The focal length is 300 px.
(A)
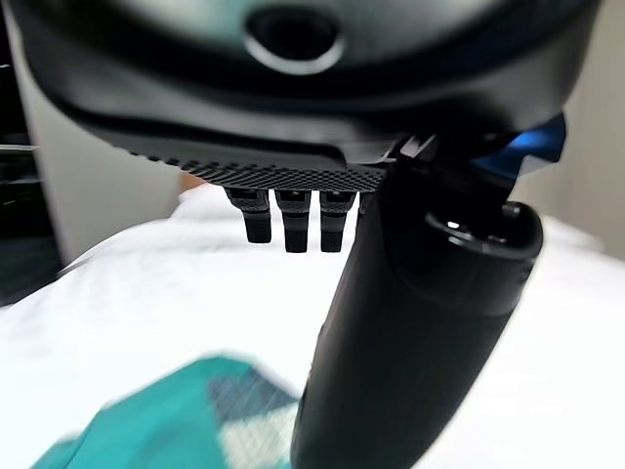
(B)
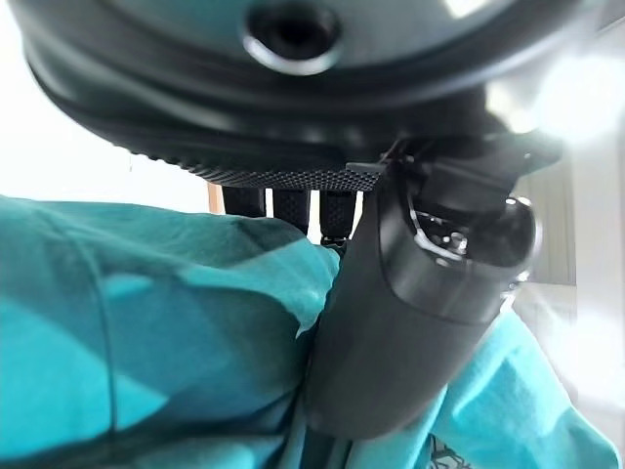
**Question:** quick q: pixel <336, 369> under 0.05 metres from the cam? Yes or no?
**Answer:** No.

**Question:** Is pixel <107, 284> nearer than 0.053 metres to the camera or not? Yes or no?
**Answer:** No.

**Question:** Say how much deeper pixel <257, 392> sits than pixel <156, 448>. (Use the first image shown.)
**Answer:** 0.053 metres.

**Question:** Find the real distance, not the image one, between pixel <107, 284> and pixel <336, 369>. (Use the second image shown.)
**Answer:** 0.066 metres.

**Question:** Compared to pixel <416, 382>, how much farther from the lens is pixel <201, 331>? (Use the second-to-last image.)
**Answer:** 0.290 metres.

